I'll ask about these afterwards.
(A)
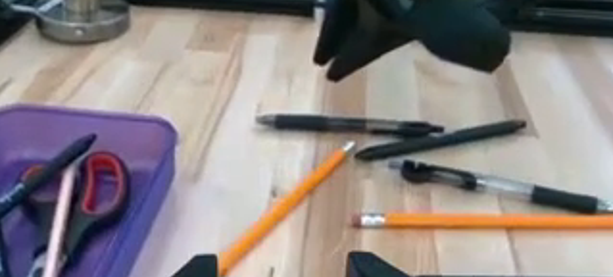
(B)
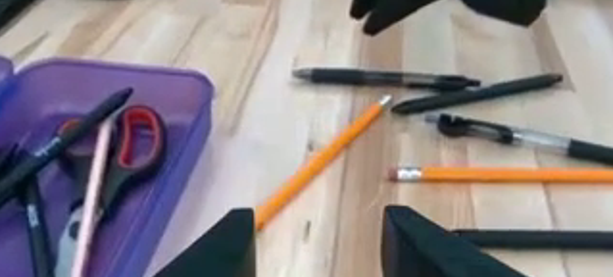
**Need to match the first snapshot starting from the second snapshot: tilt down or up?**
up

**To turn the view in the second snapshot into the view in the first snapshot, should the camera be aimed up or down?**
up

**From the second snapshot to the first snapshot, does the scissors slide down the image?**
yes

